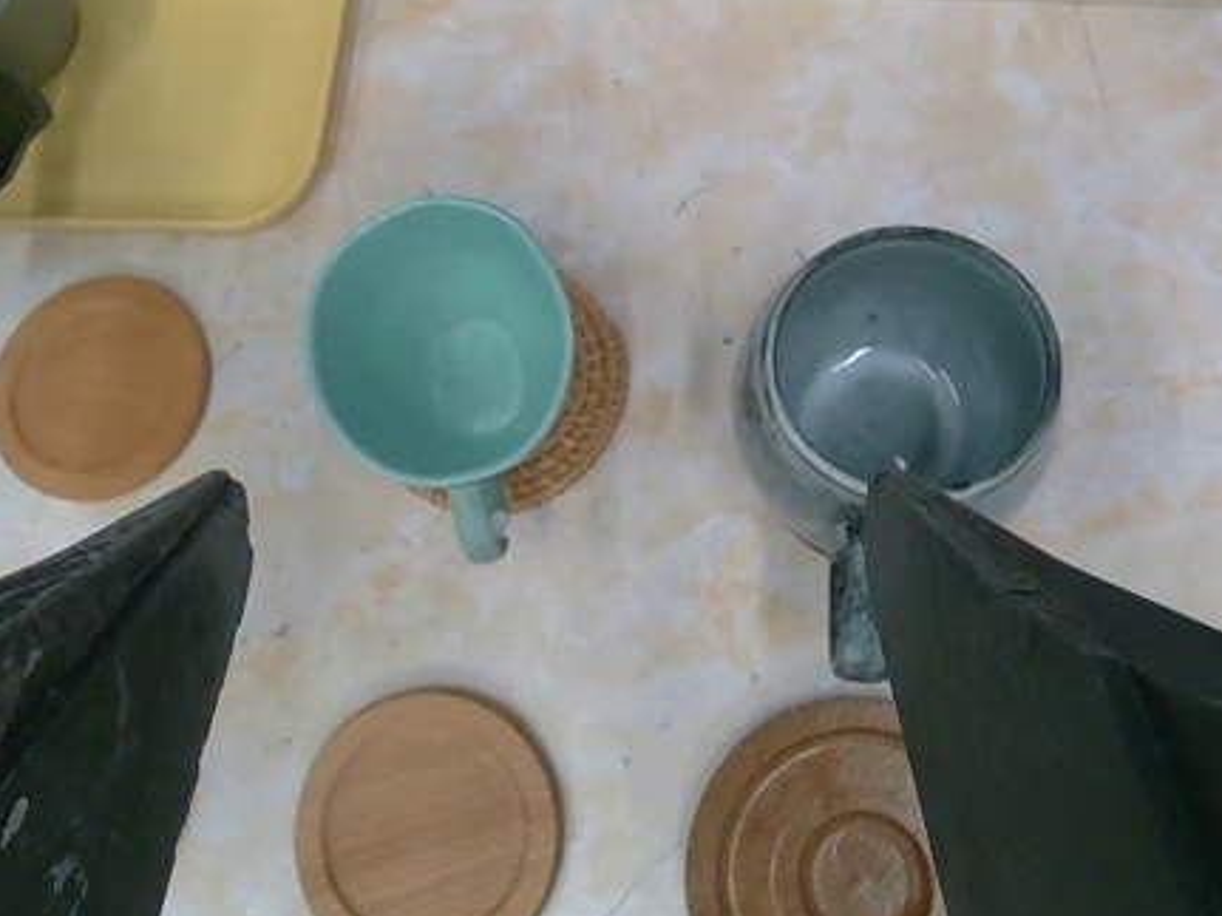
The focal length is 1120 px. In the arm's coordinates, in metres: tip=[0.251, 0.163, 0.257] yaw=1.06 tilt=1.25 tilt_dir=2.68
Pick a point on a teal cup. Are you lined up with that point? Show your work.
Teal cup: at (438, 307)
Spot straight below the gripper: (678, 665)
Gap right in the image ≈ -0.080 m
Gap up in the image ≈ 0.121 m
Image right, in the arm's axes = (cos(yaw), sin(yaw)) = (cos(1.06), sin(1.06)) = (0.489, 0.872)
Image up, in the arm's axes = (-sin(yaw), cos(yaw)) = (-0.872, 0.489)
Move = gap right · image right + gap up · image up = -0.080 · (0.489, 0.872) + 0.121 · (-0.872, 0.489) = (-0.145, -0.011) m
New position = tip + move = (0.251, 0.163) + (-0.145, -0.011) = (0.106, 0.152) m
Distance to move = √((-0.145)² + (-0.011)²) = 0.145 m
Lined up (within 0.02 m)? 0.145 ≥ 0.02, so no
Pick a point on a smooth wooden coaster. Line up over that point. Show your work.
Smooth wooden coaster: at (432, 806)
Spot straight below the gripper: (678, 665)
Gap right in the image ≈ -0.083 m
Gap up in the image ≈ -0.044 m
Image right, in the arm's axes = (cos(yaw), sin(yaw)) = (cos(1.06), sin(1.06)) = (0.489, 0.872)
Image up, in the arm's axes = (-sin(yaw), cos(yaw)) = (-0.872, 0.489)
Move = gap right · image right + gap up · image up = -0.083 · (0.489, 0.872) + (-0.044) · (-0.872, 0.489) = (-0.002, -0.094) m
New position = tip + move = (0.251, 0.163) + (-0.002, -0.094) = (0.249, 0.069) m
Distance to move = √((-0.002)² + (-0.094)²) = 0.094 m
Lined up already (within 0.02 m)? 0.094 ≥ 0.02, so no
